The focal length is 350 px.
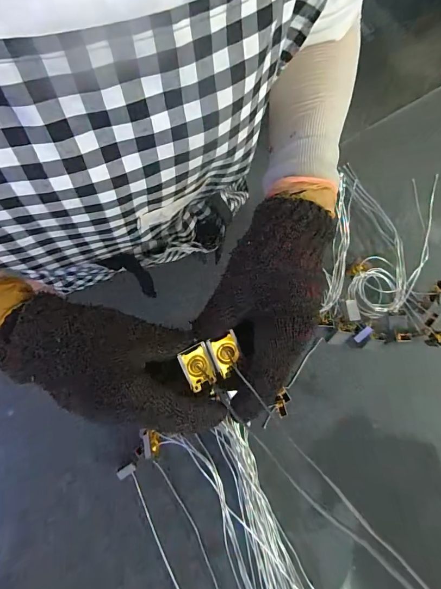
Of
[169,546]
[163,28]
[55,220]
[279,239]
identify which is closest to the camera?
[163,28]

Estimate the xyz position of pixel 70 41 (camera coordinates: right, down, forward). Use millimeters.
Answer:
(-63, -107, 144)

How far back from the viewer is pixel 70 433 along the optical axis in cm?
52.3

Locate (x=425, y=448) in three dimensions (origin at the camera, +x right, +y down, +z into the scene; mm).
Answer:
(320, 239, 563)

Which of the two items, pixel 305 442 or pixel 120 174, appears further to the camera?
pixel 305 442

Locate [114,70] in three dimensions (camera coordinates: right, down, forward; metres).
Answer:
(-0.049, -0.104, 0.159)

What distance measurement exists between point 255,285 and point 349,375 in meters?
0.401

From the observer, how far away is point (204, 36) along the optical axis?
16.7cm

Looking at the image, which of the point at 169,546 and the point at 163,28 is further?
the point at 169,546

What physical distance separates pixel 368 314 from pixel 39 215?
0.497 m

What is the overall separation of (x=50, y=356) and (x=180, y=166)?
0.159 metres

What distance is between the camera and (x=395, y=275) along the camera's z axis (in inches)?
22.68

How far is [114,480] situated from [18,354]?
35.8 cm

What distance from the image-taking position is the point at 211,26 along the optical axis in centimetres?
16.6

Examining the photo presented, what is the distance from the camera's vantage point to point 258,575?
484 millimetres

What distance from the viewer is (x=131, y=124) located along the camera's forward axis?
0.594ft

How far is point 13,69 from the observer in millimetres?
144

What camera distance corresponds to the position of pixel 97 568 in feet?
1.640

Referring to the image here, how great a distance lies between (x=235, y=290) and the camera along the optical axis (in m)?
0.275

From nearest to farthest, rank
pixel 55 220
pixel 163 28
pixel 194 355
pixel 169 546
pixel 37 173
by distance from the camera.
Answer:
pixel 163 28, pixel 37 173, pixel 55 220, pixel 194 355, pixel 169 546

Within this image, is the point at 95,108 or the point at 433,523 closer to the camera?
the point at 95,108

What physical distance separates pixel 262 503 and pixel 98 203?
45.8 centimetres

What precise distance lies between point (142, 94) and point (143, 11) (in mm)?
35
